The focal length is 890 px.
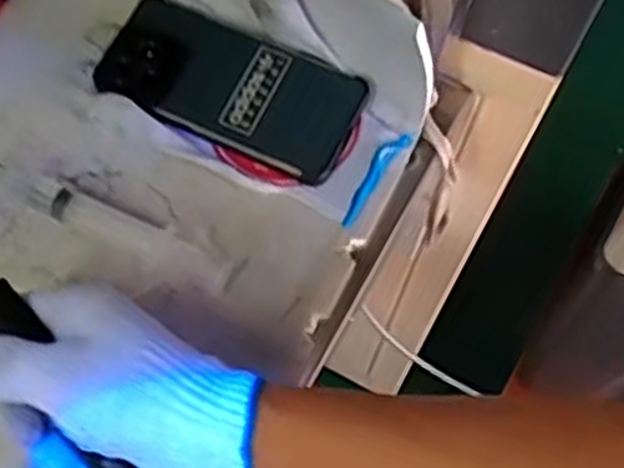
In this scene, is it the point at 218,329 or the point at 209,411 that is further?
the point at 218,329

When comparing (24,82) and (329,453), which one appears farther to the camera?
(24,82)

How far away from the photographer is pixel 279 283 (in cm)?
51.9

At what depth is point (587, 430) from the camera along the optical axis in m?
0.408

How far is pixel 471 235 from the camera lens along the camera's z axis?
749 millimetres

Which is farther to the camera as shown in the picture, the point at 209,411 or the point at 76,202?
the point at 76,202

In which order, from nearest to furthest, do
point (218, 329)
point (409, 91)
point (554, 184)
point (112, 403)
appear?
1. point (112, 403)
2. point (218, 329)
3. point (409, 91)
4. point (554, 184)

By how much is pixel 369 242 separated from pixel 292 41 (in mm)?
141

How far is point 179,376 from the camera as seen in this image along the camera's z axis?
40.2 centimetres

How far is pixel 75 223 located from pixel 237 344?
12.0 centimetres

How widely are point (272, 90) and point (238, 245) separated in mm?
103

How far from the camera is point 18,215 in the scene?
525 mm

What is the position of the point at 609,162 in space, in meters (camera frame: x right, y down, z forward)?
(0.472, -0.114, 1.455)

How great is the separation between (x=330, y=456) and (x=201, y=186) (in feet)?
0.682

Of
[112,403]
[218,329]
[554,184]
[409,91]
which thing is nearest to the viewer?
[112,403]

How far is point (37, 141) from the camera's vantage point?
55.3 centimetres

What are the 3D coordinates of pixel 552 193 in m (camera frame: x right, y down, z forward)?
(0.403, -0.068, 1.530)

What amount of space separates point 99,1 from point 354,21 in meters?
0.179

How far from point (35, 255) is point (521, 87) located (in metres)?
0.327

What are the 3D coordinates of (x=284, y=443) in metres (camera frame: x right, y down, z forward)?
(-0.013, 0.096, 0.404)

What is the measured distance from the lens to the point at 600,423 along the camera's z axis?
1.360ft

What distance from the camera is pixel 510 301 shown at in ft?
5.429

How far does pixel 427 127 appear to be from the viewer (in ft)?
1.898
